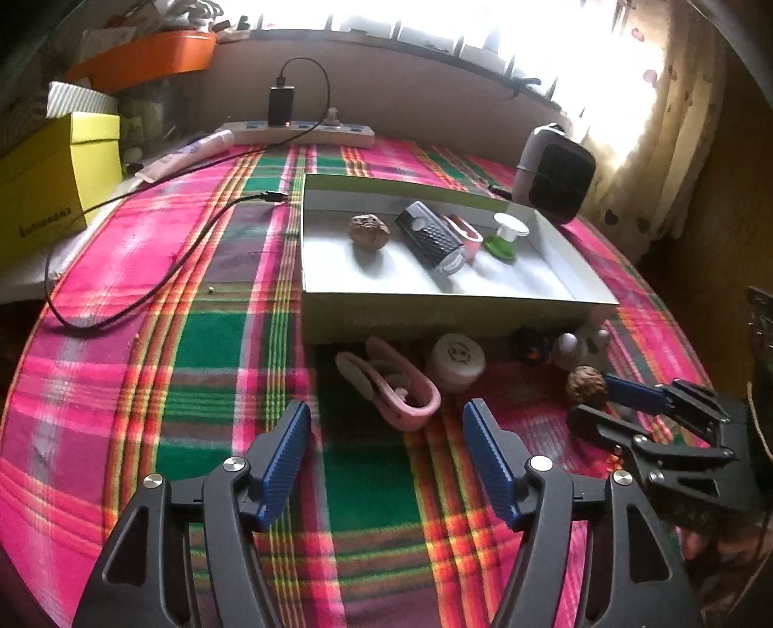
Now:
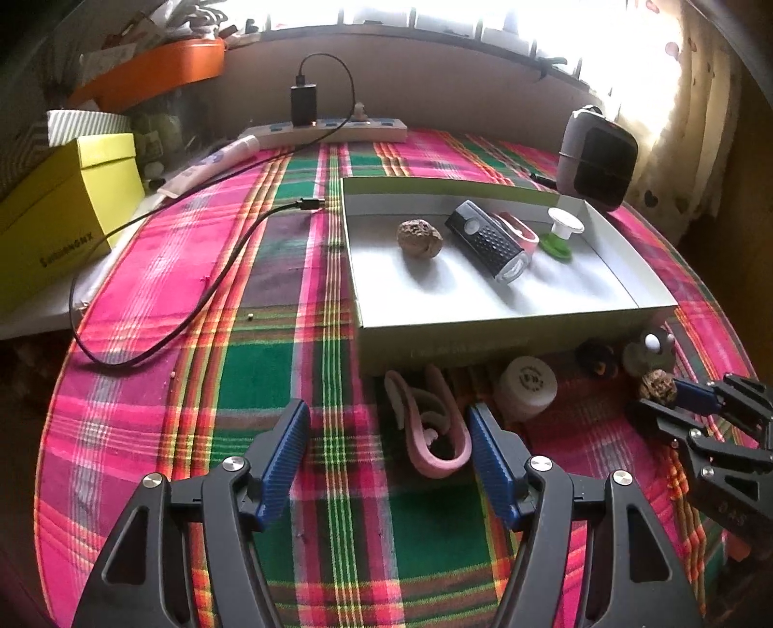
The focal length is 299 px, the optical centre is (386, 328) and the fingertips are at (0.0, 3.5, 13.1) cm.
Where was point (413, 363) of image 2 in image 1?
[350, 331]
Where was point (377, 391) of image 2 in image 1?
[317, 358]
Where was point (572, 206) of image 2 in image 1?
[521, 213]
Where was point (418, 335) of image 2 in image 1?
[353, 303]
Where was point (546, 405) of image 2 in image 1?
[473, 377]
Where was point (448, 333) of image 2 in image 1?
[380, 304]
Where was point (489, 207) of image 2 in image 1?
[439, 209]
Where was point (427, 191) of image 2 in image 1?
[382, 192]
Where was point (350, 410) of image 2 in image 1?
[292, 372]
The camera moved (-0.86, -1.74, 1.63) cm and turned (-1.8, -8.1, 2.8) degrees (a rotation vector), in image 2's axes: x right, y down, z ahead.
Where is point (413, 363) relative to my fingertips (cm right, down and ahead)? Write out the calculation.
In image 1: (350, 331)
Lens distortion: small
Without the rotation = (350, 331) rotated by (1.8, 8.1, -2.8) degrees = (392, 322)
Parallax in y = 322 - 363 = -41 px
Pixels from centre = 322 - 328 = -6 px
Depth = (focal length * move down - pixels from centre * move ahead) / parallax = (299 * (-1.74) - (-6) * 1.63) / (-41) = (-520.26 - (-9.78)) / (-41) = -510.48 / (-41) = 12.5 cm
Right of the camera = (x - centre x) * depth / focal length = (413 - 386) * 12.5 / 299 = 1.1 cm
Down from the camera = (y - centre y) * depth / focal length = (363 - 328) * 12.5 / 299 = 1.5 cm
From the fingertips = (right, down, depth) - fingertips = (1.1, 1.5, 12.5) - (0.0, 3.5, 13.1) = (1.1, -2.0, -0.6) cm
Between the fingers? no
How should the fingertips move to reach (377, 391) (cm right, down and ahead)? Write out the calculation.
In image 1: (317, 358)
Lens distortion: small
Without the rotation = (317, 358) rotated by (1.8, 8.1, -2.8) degrees = (362, 350)
Parallax in y = 350 - 391 = -41 px
Pixels from centre = 350 - 328 = 22 px
Depth = (focal length * move down - pixels from centre * move ahead) / parallax = (299 * (-1.74) - 22 * 1.63) / (-41) = (-520.26 - 35.86) / (-41) = -556.12 / (-41) = 13.6 cm
Right of the camera = (x - centre x) * depth / focal length = (377 - 386) * 13.6 / 299 = -0.4 cm
Down from the camera = (y - centre y) * depth / focal length = (391 - 328) * 13.6 / 299 = 2.9 cm
From the fingertips = (right, down, depth) - fingertips = (-0.4, 2.9, 13.6) - (0.0, 3.5, 13.1) = (-0.4, -0.6, 0.5) cm
Between the fingers? maybe
